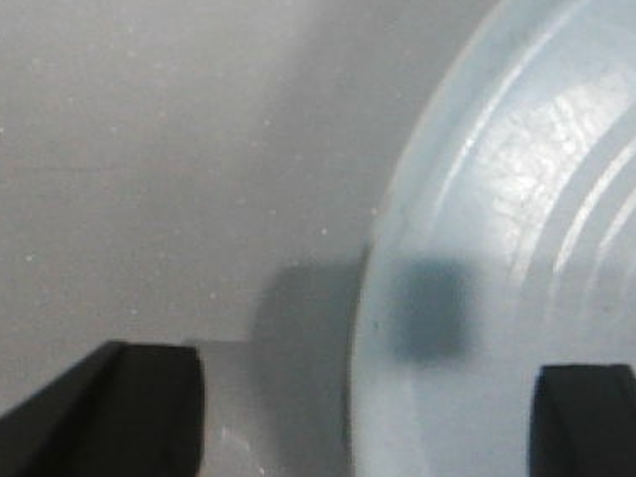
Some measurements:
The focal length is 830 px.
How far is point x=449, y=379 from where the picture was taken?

14.8 cm

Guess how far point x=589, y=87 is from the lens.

13.7 cm

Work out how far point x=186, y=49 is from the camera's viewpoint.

12.8 cm

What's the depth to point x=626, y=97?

13.8 cm

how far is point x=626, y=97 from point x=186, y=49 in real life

7.3 cm

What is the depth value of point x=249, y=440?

14.8 cm

